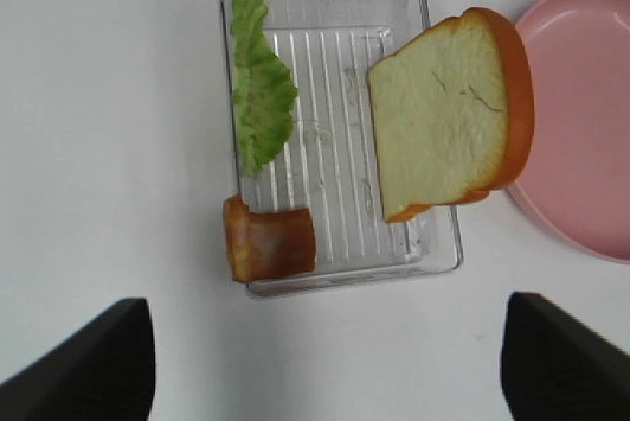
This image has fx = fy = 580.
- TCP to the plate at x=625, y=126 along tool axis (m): 0.327
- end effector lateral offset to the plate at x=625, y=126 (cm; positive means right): +23.1
